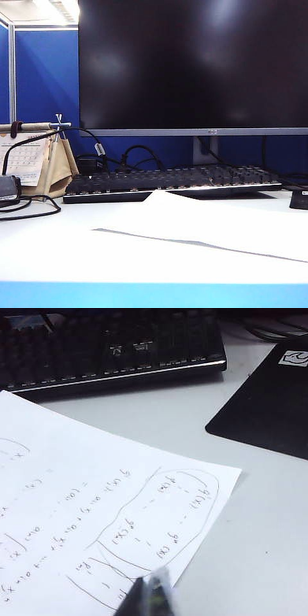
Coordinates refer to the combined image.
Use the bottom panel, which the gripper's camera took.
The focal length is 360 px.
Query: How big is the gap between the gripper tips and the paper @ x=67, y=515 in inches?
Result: Looks like 8.0 in.
